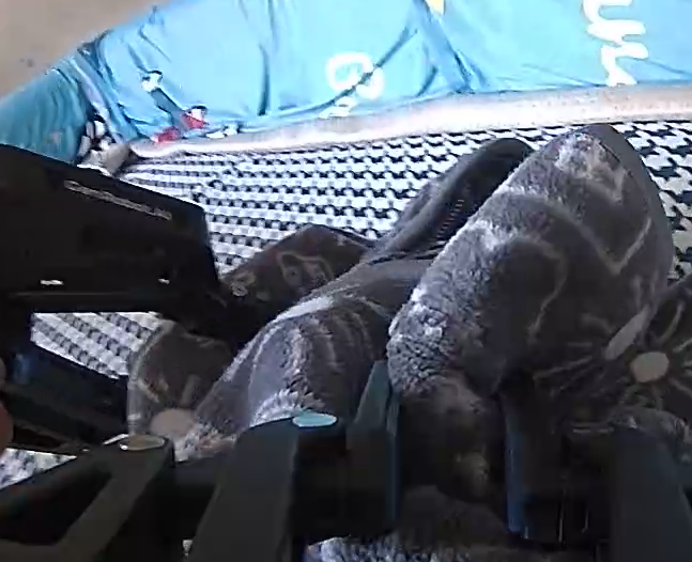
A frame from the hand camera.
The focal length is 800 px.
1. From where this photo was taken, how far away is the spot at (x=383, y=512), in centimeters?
9.4
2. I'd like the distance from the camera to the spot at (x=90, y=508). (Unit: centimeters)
7.6
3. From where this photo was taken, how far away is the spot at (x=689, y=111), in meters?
0.435
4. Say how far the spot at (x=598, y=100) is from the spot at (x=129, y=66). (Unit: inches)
29.5
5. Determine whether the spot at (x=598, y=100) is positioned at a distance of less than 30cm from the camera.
No.
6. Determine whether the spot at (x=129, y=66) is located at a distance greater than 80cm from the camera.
Yes.
